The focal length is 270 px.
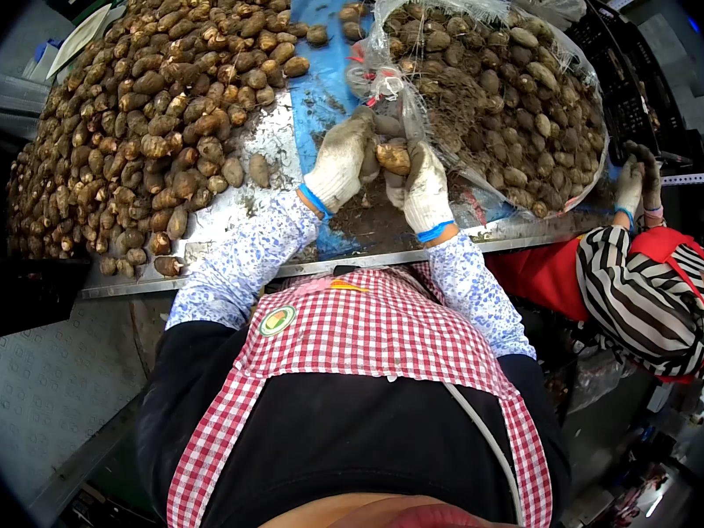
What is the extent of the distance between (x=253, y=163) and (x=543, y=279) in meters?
0.705

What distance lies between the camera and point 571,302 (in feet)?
1.591

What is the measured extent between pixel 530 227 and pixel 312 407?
0.562m

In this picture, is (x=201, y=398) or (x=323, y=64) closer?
(x=201, y=398)

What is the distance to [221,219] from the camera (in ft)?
1.541

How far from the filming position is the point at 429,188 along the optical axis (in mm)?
309

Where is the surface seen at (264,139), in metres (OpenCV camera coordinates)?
(-0.168, -0.239, 0.465)

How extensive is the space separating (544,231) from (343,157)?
19.82 inches

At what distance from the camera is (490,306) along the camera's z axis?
32.2 centimetres

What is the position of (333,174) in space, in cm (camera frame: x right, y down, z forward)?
(-2.2, -10.5, 30.7)

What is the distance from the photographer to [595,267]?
0.360 metres

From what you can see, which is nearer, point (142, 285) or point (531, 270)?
point (142, 285)

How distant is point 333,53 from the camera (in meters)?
0.448

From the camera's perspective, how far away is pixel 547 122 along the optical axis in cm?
36.4

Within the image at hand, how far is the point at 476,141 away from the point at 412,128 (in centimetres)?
16.4

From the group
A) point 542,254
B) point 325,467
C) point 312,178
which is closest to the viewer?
point 325,467

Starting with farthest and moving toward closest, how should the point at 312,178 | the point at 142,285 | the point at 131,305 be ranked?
the point at 131,305
the point at 142,285
the point at 312,178

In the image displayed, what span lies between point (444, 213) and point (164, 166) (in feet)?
1.604

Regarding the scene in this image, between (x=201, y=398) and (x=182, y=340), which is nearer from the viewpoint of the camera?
(x=201, y=398)

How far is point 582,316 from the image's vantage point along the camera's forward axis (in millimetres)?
457

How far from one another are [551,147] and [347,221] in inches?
17.56

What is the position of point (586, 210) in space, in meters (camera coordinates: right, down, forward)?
(0.633, -0.144, 0.518)

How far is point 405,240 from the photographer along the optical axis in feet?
1.566
